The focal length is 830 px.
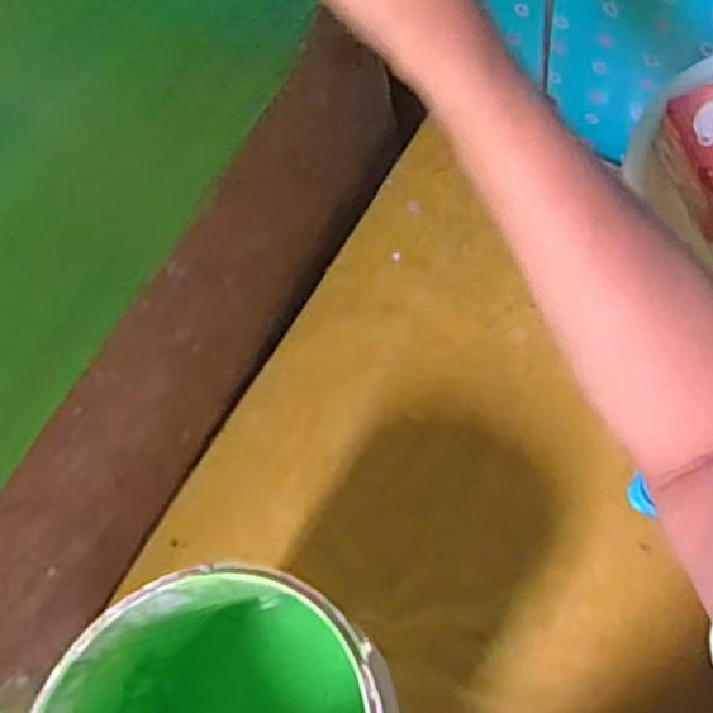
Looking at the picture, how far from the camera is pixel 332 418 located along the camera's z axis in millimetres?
818

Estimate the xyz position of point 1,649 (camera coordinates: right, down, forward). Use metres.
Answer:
(-0.236, 0.193, 0.667)

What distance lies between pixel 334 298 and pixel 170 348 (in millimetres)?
207

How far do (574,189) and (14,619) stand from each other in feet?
1.700

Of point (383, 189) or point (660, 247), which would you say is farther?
point (383, 189)

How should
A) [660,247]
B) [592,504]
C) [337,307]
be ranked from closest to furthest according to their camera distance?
[660,247] → [592,504] → [337,307]

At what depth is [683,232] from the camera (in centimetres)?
55.7

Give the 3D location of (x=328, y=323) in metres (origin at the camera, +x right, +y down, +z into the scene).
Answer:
(-0.024, -0.036, 0.834)

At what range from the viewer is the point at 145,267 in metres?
0.595

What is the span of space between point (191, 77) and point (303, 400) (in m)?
0.363

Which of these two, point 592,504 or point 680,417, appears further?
point 592,504

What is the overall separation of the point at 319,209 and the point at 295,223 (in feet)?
0.135

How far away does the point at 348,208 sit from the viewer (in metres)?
0.852

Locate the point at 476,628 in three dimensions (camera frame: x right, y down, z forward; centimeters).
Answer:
(10.8, 22.8, 75.1)

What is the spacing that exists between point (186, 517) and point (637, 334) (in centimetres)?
52.7

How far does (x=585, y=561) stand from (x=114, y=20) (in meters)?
0.556

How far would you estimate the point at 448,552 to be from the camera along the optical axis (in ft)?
2.533

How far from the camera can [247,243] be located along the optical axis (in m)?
0.712

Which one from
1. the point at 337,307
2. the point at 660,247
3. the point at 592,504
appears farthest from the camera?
the point at 337,307

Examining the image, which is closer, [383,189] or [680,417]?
[680,417]

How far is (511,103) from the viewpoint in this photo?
1.079 ft

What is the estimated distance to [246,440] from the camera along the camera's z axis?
0.817 metres

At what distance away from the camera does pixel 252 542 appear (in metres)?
0.799
